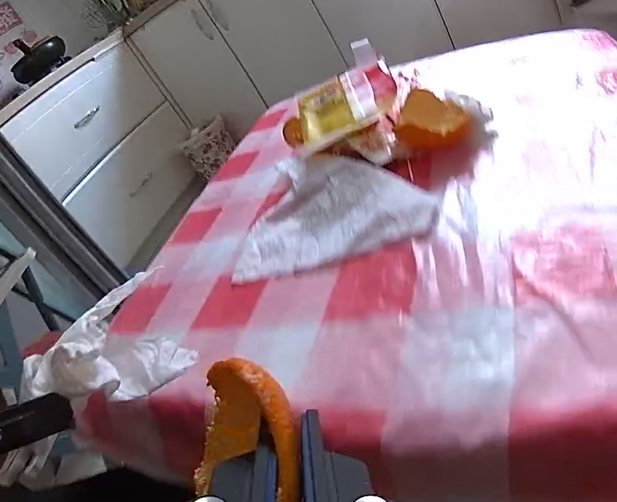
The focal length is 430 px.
(1) checking depth order, the surface at (356, 28) or the surface at (253, 254) nearer the camera?
A) the surface at (356, 28) B) the surface at (253, 254)
Solution: B
(2) How far is the surface at (115, 436) from me, looking through this camera?
A) 0.292 m B) 0.167 m C) 0.095 m
Solution: A
(3) What is the depth value of the surface at (387, 117)?
A) 0.233 m B) 0.157 m C) 0.345 m D) 0.106 m
Solution: C
(4) Depth estimate for the surface at (469, 484), please.
A) 0.041 m B) 0.157 m C) 0.080 m D) 0.021 m
Solution: B
(5) the depth at the surface at (382, 127)?
A) 0.198 m B) 0.356 m C) 0.641 m
Solution: B
(6) Where along the depth axis is the surface at (344, 142), counting from the camera?
A) 0.364 m B) 0.219 m
Solution: A
(7) If you measured straight from the surface at (382, 127) to the surface at (469, 484) with a ruler, what would you get?
A) 0.526 m B) 0.284 m C) 0.974 m D) 0.154 m
Solution: B
(8) How far does the surface at (356, 28) sit from the surface at (344, 142)?
A) 2.172 m B) 4.190 m C) 1.126 m
Solution: C
